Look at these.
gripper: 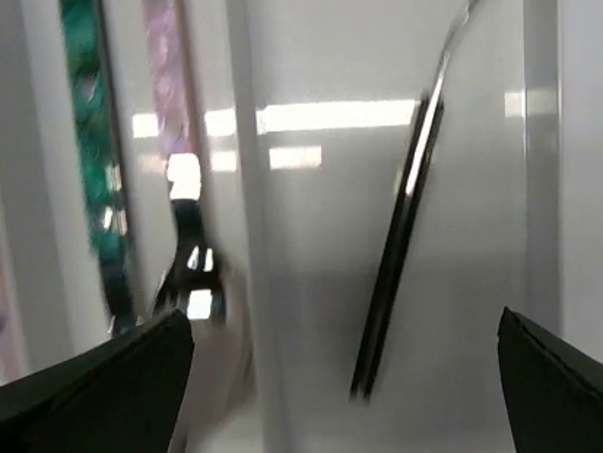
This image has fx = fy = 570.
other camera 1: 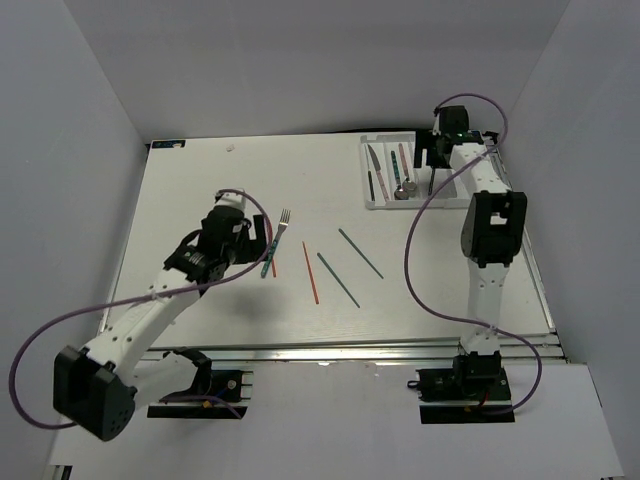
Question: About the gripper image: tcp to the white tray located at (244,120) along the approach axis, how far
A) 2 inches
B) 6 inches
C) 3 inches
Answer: C)

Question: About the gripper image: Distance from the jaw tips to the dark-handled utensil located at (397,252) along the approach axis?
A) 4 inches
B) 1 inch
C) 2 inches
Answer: C)

